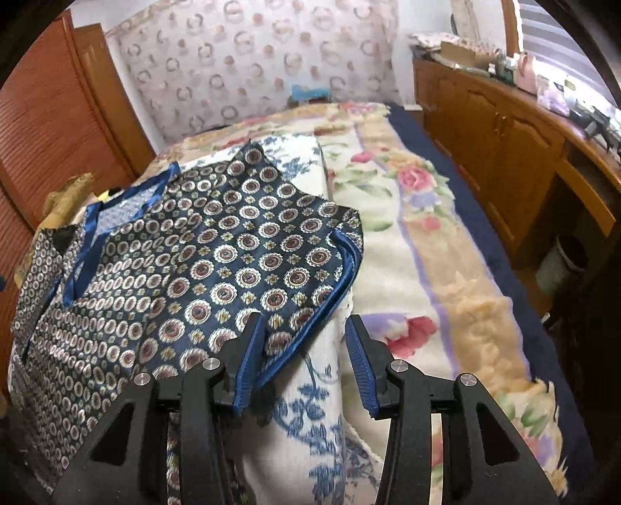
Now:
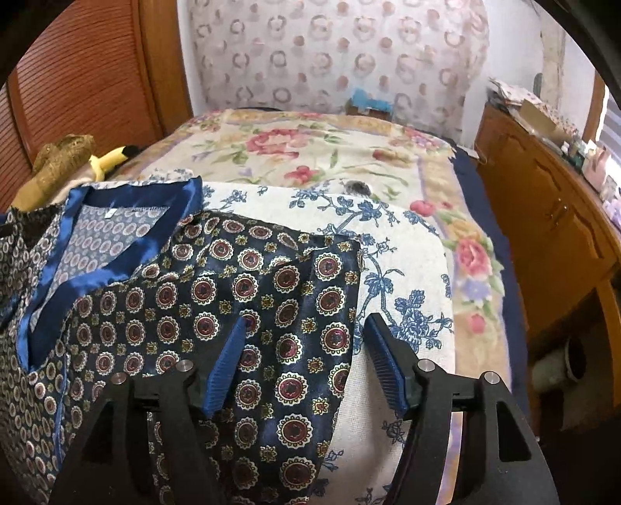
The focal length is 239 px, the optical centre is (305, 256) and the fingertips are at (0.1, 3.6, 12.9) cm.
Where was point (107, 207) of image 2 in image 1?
[119, 203]
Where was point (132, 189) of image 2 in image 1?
[134, 188]
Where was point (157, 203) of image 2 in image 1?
[153, 184]
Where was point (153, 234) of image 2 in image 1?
[156, 192]
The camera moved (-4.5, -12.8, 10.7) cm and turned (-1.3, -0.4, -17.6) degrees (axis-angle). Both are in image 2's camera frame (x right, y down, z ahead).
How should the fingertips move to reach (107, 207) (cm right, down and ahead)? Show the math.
Match in image 1: (119, 203)
Lens distortion: too large to triangulate
Depth by eye ≈ 18.7 cm
Right of the camera ≈ -21.6 cm
Down from the camera ≈ -5.3 cm
Offset = (right, down, depth) - fingertips = (-21.6, -5.3, 18.7) - (0.1, 3.6, 12.9) = (-21.7, -8.9, 5.8) cm
Between the fingers? no
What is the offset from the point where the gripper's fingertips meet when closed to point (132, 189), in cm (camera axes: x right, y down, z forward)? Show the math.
Match in image 1: (134, 188)
Lens distortion: too large to triangulate
Depth by eye ≈ 20.1 cm
Right of the camera ≈ -18.9 cm
Down from the camera ≈ -7.3 cm
Offset = (right, down, depth) - fingertips = (-18.9, -7.3, 20.1) - (0.1, 3.6, 12.9) = (-19.0, -10.9, 7.2) cm
Between the fingers? no
